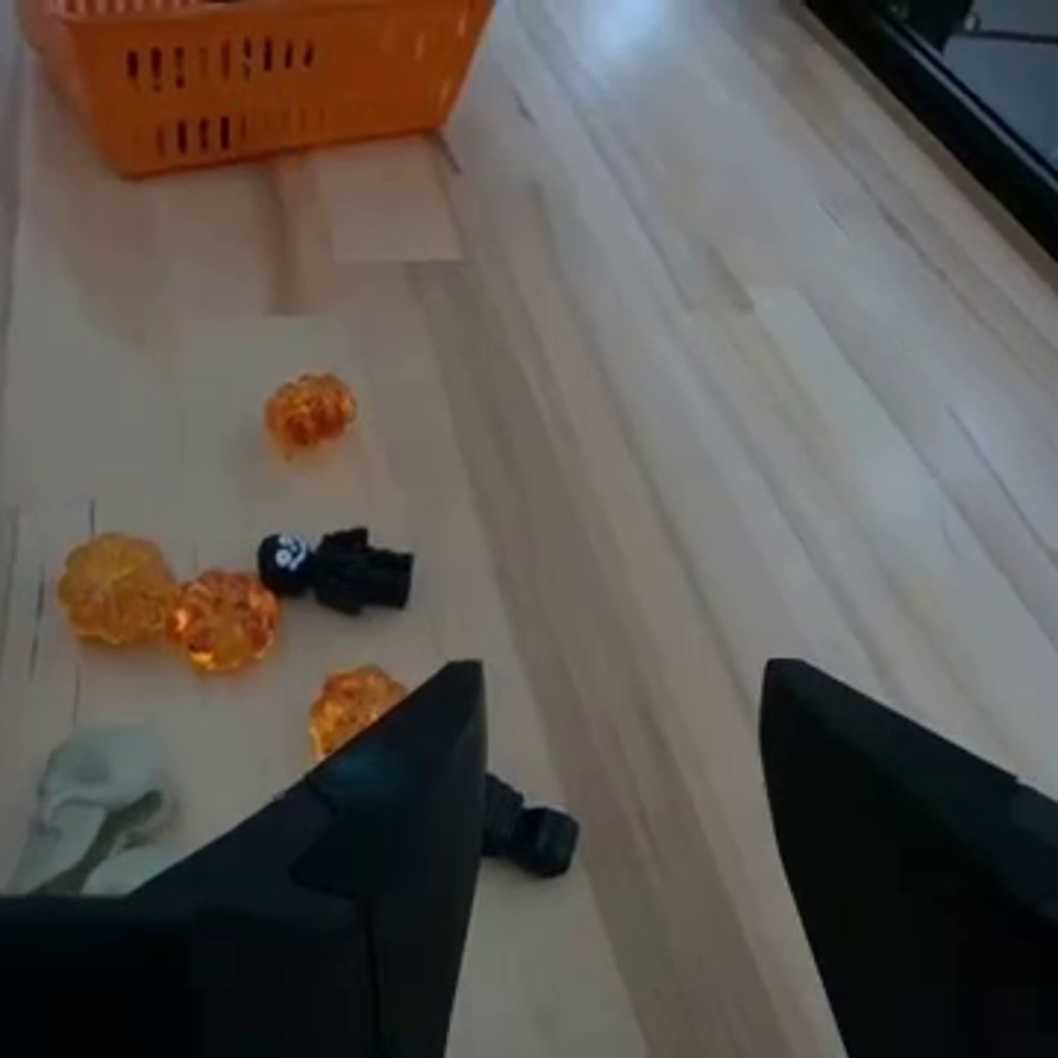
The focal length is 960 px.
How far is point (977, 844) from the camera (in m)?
0.065
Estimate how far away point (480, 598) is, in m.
0.228
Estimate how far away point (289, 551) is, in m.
0.213
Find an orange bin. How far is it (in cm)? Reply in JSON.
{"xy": [210, 83], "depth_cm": 29.6}
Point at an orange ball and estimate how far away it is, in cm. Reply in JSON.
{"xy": [221, 621], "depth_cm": 20.2}
